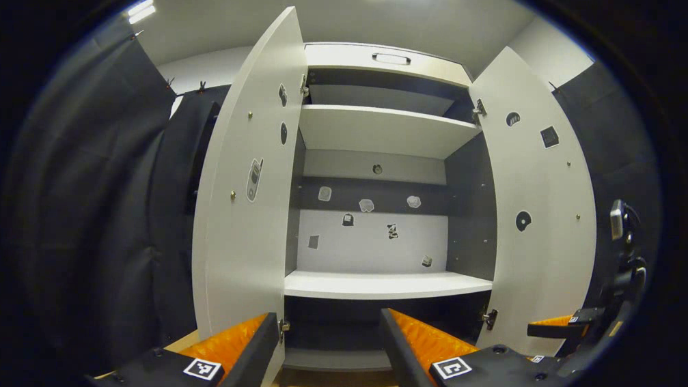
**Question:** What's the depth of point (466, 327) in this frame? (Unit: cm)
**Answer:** ~43.4 cm

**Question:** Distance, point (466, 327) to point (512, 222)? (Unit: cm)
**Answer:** ~35.7 cm

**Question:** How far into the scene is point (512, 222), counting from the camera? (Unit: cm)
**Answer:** ~38.7 cm

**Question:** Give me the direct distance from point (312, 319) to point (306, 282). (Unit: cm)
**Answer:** ~26.3 cm

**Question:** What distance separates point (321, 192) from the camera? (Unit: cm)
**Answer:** ~75.2 cm

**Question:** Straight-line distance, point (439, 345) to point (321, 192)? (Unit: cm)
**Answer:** ~68.8 cm

